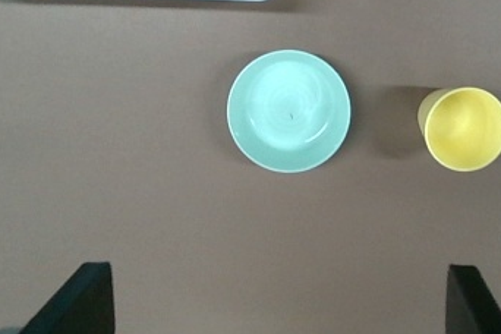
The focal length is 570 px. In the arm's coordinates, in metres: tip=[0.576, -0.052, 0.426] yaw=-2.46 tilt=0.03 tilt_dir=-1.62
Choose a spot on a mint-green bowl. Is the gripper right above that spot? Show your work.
Mint-green bowl: at (289, 100)
Spot straight below the gripper: (298, 117)
Gap right in the image ≈ -0.008 m
Gap up in the image ≈ 0.018 m
Image right, in the arm's axes = (cos(yaw), sin(yaw)) = (cos(-2.46), sin(-2.46)) = (-0.777, -0.630)
Image up, in the arm's axes = (-sin(yaw), cos(yaw)) = (0.630, -0.777)
Move = gap right × image right + gap up × image up = -0.008 × (-0.777, -0.630) + 0.018 × (0.630, -0.777) = (0.018, -0.009) m
New position = tip + move = (0.576, -0.052) + (0.018, -0.009) = (0.594, -0.061) m
Distance to move = √(0.018² + (-0.009)²) = 0.02012 m
Lined up (within 0.02 m)? 0.02012 ≥ 0.02, so no
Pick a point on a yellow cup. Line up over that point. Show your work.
Yellow cup: at (462, 120)
Spot straight below the gripper: (298, 117)
Gap right in the image ≈ 0.168 m
Gap up in the image ≈ -0.007 m
Image right, in the arm's axes = (cos(yaw), sin(yaw)) = (cos(-2.46), sin(-2.46)) = (-0.777, -0.630)
Image up, in the arm's axes = (-sin(yaw), cos(yaw)) = (0.630, -0.777)
Move = gap right × image right + gap up × image up = 0.168 × (-0.777, -0.630) + (-0.007) × (0.630, -0.777) = (-0.135, -0.100) m
New position = tip + move = (0.576, -0.052) + (-0.135, -0.100) = (0.441, -0.152) m
Distance to move = √((-0.135)² + (-0.100)²) = 0.168 m
Lined up before the move (within 0.02 m)? 0.168 ≥ 0.02, so no
